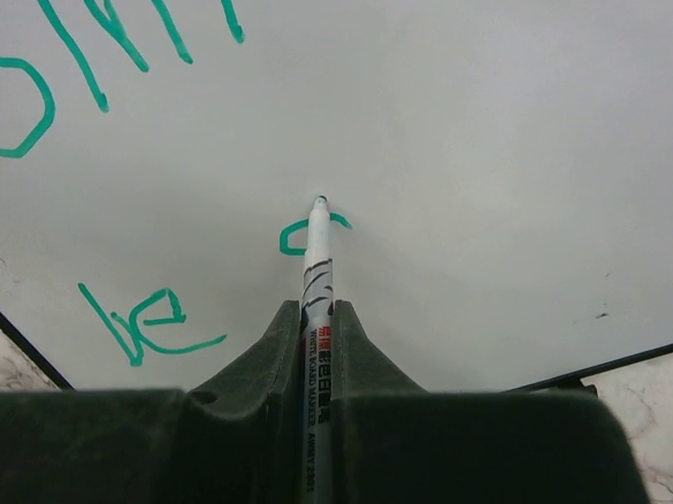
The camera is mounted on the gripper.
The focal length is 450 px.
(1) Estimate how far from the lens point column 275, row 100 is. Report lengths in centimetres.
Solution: Roughly 16.1 centimetres
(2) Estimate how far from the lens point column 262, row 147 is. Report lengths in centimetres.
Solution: Roughly 16.9 centimetres
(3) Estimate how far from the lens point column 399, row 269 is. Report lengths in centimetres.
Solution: Roughly 20.0 centimetres
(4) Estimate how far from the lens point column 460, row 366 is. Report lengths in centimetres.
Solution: Roughly 23.1 centimetres
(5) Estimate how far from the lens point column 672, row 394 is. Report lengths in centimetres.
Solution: Roughly 24.6 centimetres
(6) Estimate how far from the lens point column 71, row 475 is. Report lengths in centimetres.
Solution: Roughly 3.2 centimetres
